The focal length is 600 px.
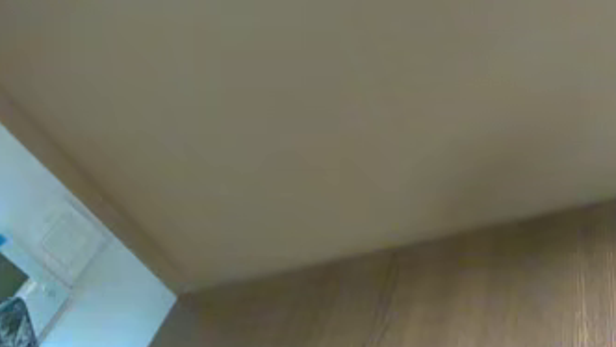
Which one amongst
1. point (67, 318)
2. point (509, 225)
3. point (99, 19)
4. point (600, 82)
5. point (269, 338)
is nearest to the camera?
point (600, 82)

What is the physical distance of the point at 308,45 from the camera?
556mm

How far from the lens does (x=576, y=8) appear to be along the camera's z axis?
43.8cm

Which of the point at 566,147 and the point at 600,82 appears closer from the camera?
the point at 600,82

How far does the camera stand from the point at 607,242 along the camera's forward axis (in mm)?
505

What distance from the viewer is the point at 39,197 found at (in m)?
0.815

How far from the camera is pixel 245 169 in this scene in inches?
27.76

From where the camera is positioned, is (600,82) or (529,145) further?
(529,145)

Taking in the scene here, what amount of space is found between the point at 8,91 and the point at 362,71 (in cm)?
49.8

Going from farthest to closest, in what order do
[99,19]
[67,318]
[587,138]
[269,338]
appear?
1. [67,318]
2. [269,338]
3. [99,19]
4. [587,138]

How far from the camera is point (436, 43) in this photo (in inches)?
19.85

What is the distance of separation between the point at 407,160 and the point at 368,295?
15.6 cm

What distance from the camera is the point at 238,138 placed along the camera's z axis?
2.221 ft

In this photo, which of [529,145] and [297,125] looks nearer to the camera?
[529,145]

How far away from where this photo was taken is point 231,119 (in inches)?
26.01

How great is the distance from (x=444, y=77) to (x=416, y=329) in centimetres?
23.6

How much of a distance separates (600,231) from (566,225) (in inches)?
1.32

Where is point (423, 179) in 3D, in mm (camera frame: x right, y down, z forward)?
(119, 5, 611)

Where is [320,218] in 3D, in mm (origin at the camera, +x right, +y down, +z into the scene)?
(15, 50, 712)

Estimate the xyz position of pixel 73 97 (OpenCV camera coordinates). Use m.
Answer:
(-0.286, -0.094, 0.743)

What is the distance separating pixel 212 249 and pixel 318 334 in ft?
0.783

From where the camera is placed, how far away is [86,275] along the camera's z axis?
2.760 ft

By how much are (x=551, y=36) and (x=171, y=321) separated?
662 mm
